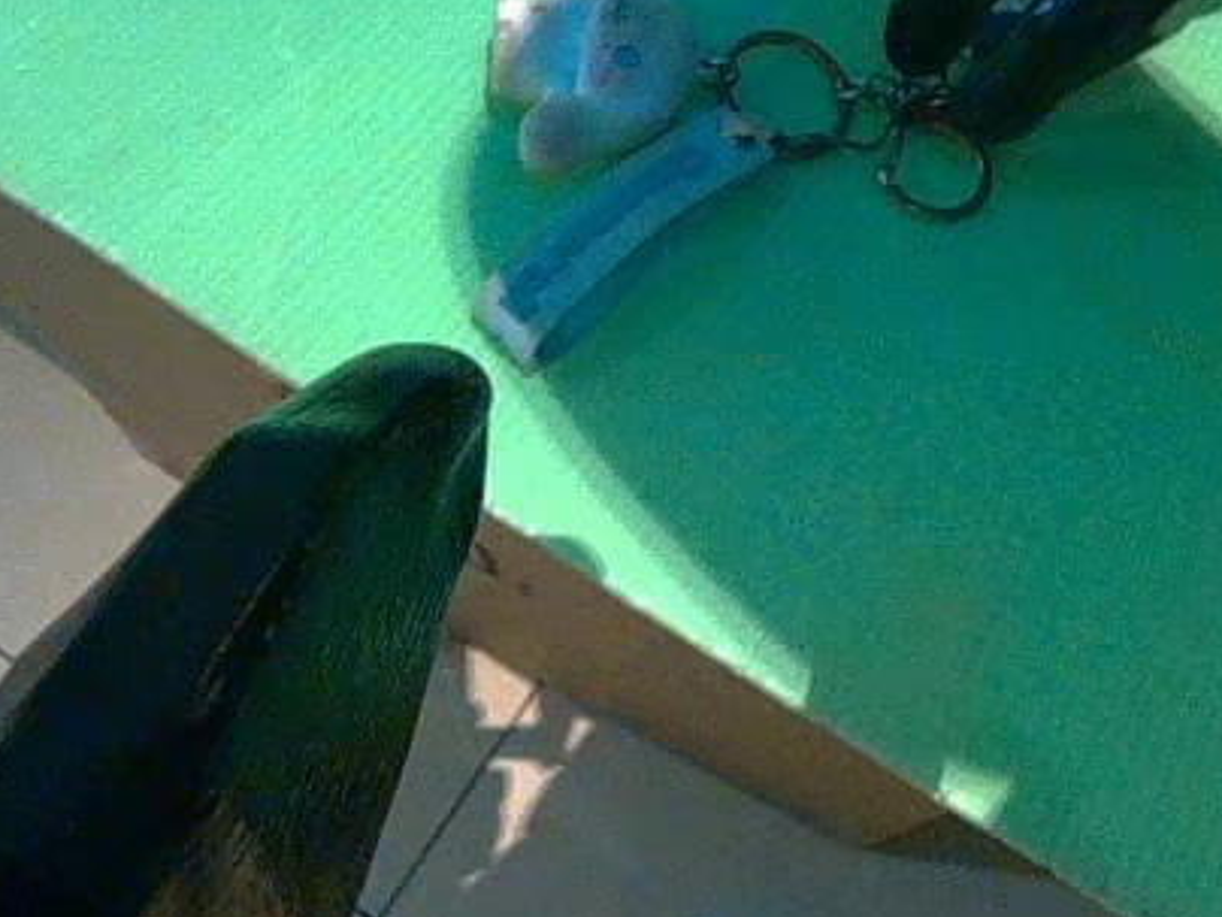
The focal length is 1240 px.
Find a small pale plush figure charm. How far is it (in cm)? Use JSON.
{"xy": [594, 55], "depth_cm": 21.5}
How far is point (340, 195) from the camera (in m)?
0.22
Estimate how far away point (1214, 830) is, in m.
0.19
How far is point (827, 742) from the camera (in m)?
0.20
